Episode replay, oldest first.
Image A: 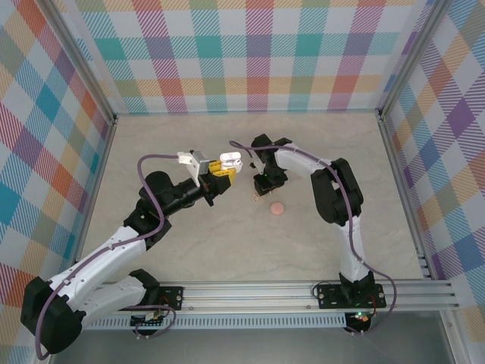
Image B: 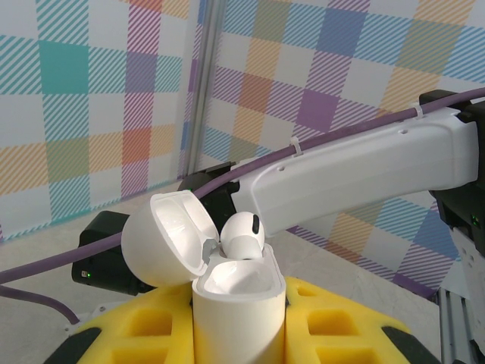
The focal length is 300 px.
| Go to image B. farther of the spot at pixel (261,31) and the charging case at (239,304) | the spot at pixel (261,31) |
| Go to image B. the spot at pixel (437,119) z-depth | 21.3 cm |
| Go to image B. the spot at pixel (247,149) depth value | 85.3 cm |
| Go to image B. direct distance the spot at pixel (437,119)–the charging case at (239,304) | 22.3 cm |
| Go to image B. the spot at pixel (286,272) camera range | 61.2 cm |
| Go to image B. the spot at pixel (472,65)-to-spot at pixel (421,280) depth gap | 13.7 cm |
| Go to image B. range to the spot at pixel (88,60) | 56.7 cm |
